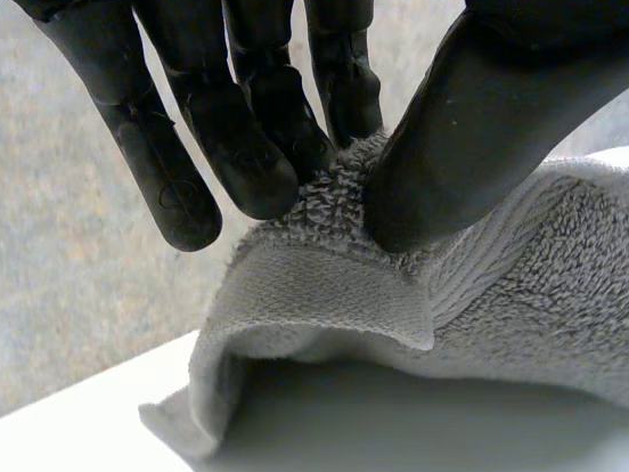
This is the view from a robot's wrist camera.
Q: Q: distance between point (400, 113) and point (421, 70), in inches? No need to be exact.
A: 3 inches
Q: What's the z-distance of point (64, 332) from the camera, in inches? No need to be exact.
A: 20 inches
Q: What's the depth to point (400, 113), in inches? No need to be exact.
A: 28 inches
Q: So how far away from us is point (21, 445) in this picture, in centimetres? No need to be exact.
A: 41 centimetres
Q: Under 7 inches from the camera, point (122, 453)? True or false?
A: false
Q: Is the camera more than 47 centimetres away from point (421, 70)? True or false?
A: true
